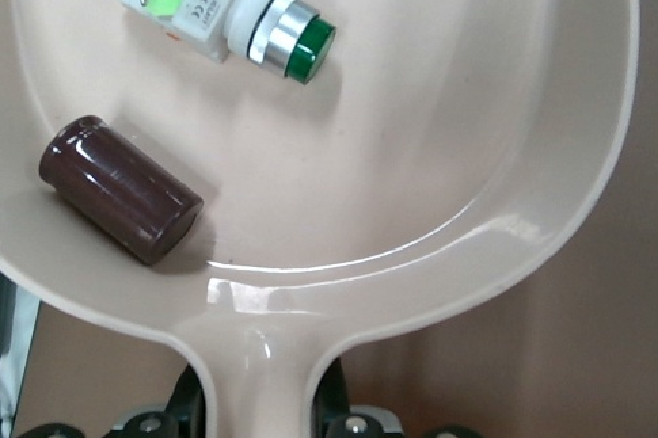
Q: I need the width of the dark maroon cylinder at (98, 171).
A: ~0.029 meters.
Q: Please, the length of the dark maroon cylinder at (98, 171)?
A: ~0.057 meters.
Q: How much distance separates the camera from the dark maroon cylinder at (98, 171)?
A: ~0.186 meters.
